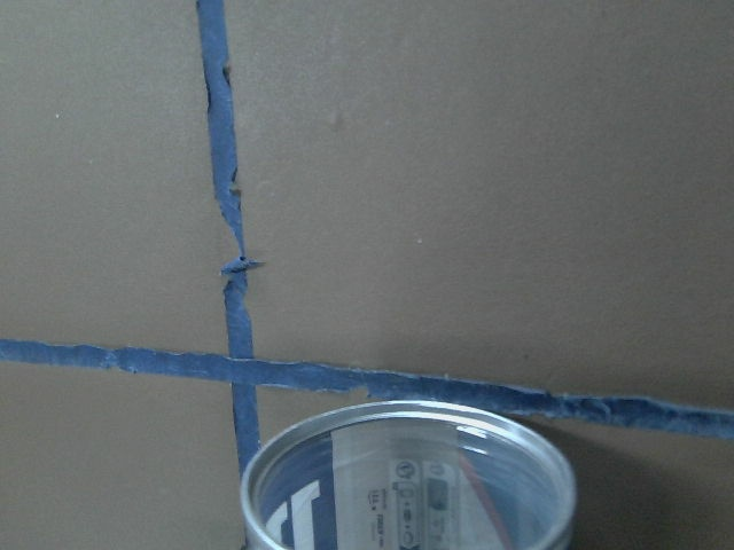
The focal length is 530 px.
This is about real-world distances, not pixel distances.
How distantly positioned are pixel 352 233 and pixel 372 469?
0.07 metres

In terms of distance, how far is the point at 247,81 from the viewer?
0.17 metres

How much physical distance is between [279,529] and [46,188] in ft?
0.51

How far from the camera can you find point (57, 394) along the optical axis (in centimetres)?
22.4

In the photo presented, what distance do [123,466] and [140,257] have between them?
0.09 m

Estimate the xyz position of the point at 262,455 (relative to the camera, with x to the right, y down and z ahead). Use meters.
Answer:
(-0.032, 0.053, 0.161)

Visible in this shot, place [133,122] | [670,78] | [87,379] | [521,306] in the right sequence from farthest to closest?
[87,379] → [133,122] → [521,306] → [670,78]

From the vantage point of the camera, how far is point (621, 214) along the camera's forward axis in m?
0.13

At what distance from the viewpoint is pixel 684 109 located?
0.12m

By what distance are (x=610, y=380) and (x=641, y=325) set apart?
0.02m

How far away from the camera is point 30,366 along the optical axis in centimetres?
22.8

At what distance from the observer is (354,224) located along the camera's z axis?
0.522 feet

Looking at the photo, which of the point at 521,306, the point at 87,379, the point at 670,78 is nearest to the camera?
the point at 670,78

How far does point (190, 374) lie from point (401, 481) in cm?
8.6

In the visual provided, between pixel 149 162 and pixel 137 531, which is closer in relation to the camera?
pixel 149 162

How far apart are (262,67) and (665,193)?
0.386 feet

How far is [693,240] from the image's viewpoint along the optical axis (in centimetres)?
12.5

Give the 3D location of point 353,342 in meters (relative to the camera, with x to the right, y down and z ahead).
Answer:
(-0.004, 0.020, 0.166)

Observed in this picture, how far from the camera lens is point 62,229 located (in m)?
0.21

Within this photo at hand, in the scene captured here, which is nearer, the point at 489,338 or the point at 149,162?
the point at 489,338

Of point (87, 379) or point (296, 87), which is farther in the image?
point (87, 379)

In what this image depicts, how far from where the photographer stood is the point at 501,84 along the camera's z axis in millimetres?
137

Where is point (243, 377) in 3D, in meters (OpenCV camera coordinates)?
(-0.043, 0.034, 0.185)
